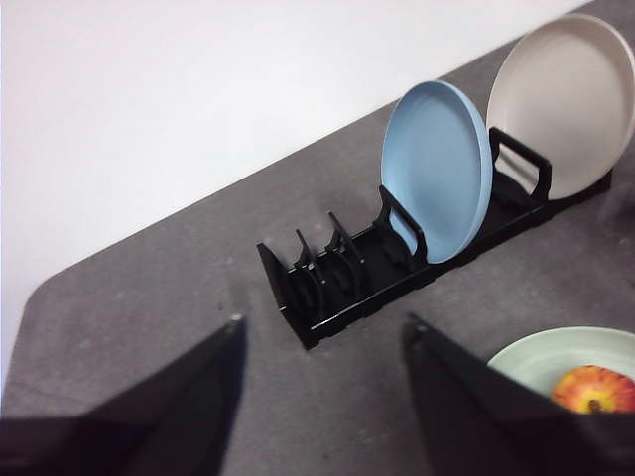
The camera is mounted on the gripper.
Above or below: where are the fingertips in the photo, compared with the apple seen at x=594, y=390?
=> above
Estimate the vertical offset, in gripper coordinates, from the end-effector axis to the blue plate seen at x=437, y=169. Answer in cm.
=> down: 3.6
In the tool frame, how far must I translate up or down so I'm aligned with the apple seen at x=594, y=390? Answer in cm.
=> down: 14.4
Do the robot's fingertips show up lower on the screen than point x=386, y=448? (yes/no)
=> no
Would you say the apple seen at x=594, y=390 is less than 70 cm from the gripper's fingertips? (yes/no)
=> yes
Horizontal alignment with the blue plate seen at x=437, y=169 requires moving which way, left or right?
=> right
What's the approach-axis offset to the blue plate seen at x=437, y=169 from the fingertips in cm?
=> 40.6
